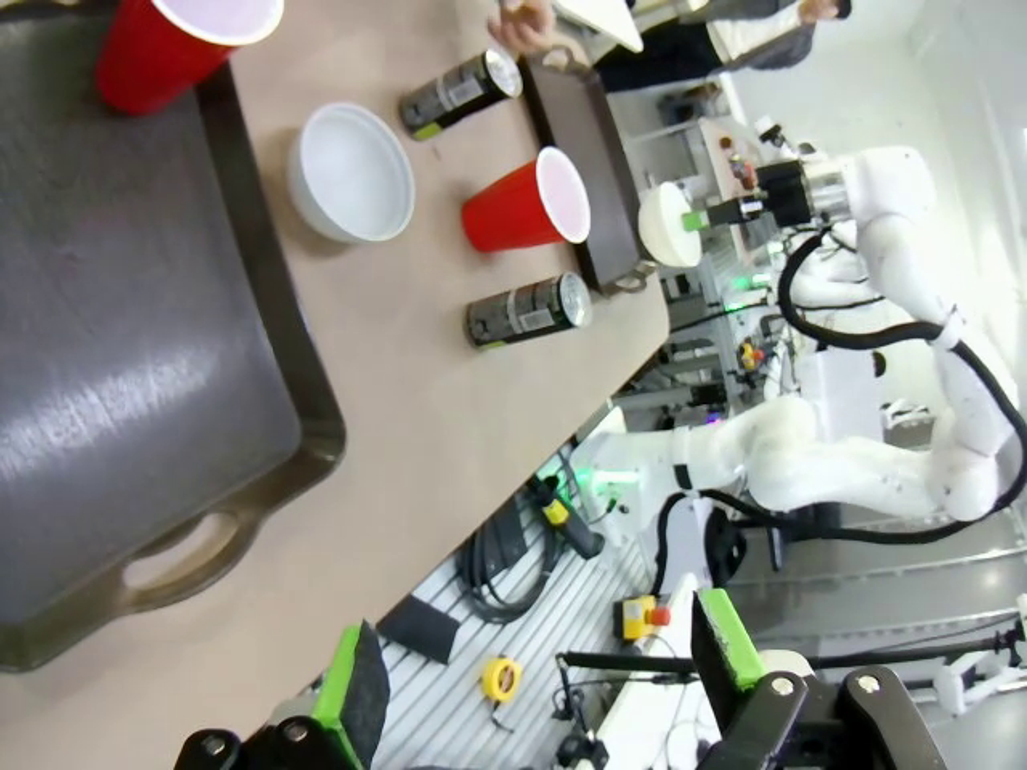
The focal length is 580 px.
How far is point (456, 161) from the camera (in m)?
0.59
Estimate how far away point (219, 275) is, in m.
0.34
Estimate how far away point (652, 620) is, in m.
1.04
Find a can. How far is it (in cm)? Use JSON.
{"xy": [487, 79], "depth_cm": 45.9}
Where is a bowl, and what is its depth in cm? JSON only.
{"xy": [350, 175], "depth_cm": 44.7}
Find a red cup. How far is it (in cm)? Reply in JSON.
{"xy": [536, 207], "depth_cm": 52.0}
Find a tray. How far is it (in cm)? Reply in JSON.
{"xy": [166, 392], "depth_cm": 30.4}
